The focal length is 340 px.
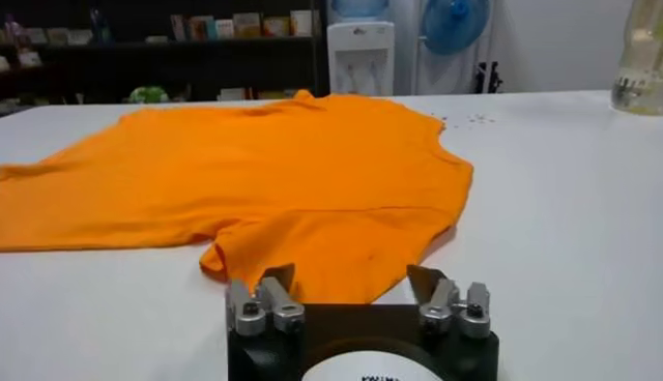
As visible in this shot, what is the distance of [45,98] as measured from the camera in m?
2.162

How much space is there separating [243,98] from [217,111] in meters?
1.425

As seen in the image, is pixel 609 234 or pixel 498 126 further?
pixel 498 126

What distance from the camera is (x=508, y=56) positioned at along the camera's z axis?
5.916 ft

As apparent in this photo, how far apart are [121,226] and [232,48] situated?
1873 mm

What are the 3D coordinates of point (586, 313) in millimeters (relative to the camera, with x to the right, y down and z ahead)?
(147, 71, 196)

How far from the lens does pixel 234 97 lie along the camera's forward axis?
1939 mm

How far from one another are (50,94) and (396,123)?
2578mm

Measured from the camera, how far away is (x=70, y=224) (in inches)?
12.08

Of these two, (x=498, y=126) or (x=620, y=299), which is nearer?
(x=620, y=299)

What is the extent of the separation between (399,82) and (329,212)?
1.783m

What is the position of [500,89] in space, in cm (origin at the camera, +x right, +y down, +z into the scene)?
(92.5, -57.1, 188.5)

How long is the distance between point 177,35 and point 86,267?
2.007m

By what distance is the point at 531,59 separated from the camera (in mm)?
1798

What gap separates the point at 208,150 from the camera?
0.454 m

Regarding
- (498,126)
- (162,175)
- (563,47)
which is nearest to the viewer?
(162,175)

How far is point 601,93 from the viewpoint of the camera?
613 mm

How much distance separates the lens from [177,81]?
203.9cm

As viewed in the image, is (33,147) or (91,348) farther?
(33,147)

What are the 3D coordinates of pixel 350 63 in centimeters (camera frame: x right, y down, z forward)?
(7.1, -59.2, 156.4)

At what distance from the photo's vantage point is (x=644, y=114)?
493mm

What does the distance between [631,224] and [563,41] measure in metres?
1.927

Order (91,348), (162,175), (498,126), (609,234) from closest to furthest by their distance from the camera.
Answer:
(91,348)
(609,234)
(162,175)
(498,126)
